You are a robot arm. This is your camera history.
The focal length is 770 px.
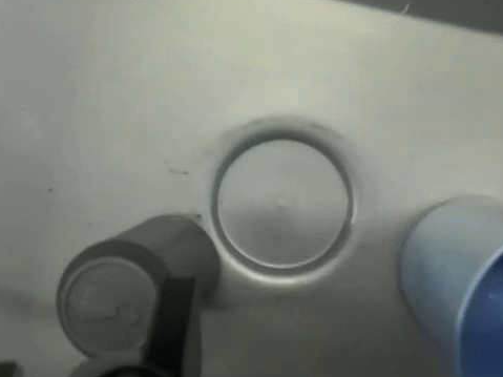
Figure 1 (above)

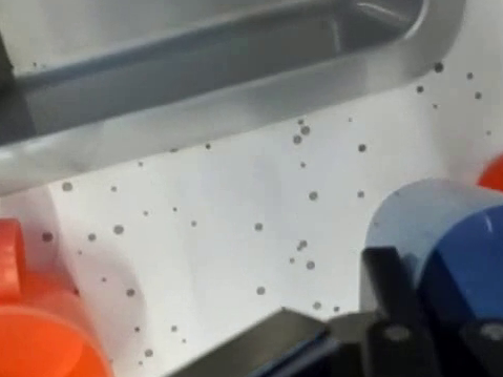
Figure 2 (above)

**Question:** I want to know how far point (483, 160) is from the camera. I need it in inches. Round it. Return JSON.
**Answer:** {"value_in": 10}

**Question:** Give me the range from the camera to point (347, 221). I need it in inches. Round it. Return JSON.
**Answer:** {"value_in": 10}

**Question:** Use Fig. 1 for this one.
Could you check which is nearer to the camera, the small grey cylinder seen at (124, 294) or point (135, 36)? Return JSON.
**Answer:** {"value": "small grey cylinder seen at (124, 294)"}

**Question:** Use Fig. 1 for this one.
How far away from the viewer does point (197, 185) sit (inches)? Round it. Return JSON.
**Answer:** {"value_in": 9}

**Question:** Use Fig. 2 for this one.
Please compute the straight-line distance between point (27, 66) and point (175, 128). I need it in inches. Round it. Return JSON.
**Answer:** {"value_in": 3}

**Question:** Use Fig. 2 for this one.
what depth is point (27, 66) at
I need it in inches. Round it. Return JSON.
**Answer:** {"value_in": 12}

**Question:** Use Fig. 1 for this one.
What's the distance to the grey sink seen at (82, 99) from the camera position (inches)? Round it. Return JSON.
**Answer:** {"value_in": 9}

